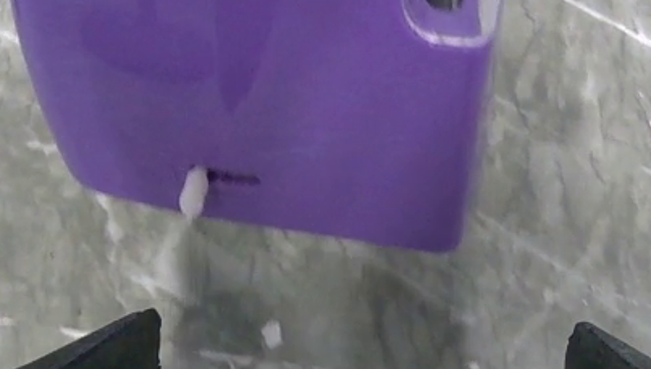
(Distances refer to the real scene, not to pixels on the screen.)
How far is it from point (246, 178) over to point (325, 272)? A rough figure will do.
~49 mm
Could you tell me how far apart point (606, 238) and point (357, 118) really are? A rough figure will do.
~105 mm
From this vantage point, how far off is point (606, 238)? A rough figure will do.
~209 mm
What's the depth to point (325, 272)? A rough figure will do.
~210 mm
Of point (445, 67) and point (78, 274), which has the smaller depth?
Point (445, 67)
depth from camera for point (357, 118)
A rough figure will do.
~148 mm
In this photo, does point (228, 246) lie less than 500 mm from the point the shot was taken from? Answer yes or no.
Yes
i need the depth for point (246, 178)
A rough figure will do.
~174 mm
